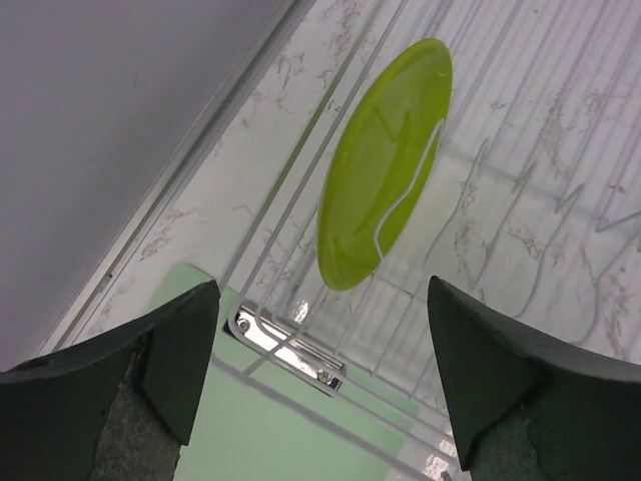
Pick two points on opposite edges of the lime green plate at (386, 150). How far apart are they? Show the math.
Real span ≈ 13.4 cm
Opposite edges: (332, 287), (431, 39)
Apparent span = sqrt((431 - 332)^2 + (287 - 39)^2) = 267 px
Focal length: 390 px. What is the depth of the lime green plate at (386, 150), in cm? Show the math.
Distance = focal length * real span / apparent span = 390 * 13.4 / 267 = 19.6 cm
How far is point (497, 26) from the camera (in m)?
0.32
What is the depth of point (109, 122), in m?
0.29
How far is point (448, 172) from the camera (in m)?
0.31
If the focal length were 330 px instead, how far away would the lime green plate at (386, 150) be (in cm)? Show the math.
Distance = focal length * real span / apparent span = 330 * 13.4 / 267 = 16.6 cm
